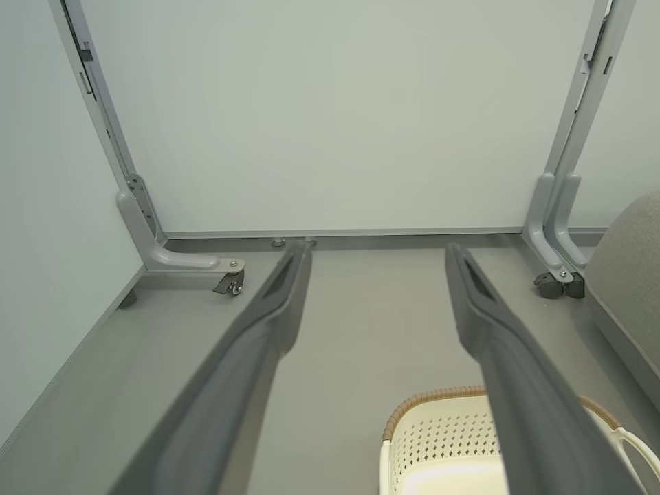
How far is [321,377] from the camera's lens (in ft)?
2.066

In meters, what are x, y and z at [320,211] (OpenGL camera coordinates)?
(-0.020, 0.090, -0.838)

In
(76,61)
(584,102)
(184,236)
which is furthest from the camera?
(184,236)

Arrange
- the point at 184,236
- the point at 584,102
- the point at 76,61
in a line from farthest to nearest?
the point at 184,236 → the point at 584,102 → the point at 76,61

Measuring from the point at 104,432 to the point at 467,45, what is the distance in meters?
0.939

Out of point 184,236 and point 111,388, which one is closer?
point 111,388

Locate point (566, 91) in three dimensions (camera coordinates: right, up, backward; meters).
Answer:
(0.505, 0.334, -0.649)

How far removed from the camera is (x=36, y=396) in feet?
1.725

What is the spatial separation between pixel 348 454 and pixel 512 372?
54.2 cm

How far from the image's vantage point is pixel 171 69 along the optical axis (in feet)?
2.175

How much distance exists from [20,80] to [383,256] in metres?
0.753

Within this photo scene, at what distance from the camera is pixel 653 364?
0.456 metres

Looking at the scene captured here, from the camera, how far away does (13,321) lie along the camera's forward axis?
1.608 feet

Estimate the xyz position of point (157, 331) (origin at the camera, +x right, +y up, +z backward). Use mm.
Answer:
(-354, -174, -739)

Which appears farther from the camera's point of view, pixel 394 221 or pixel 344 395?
pixel 394 221

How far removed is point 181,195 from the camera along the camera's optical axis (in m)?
0.824

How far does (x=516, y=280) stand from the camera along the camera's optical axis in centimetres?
79.2

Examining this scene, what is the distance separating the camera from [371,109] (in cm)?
69.2

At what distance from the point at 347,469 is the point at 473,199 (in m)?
0.636

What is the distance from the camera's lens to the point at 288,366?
0.654 meters

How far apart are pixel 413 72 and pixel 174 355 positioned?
0.728 meters

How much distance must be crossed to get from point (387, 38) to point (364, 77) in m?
0.080
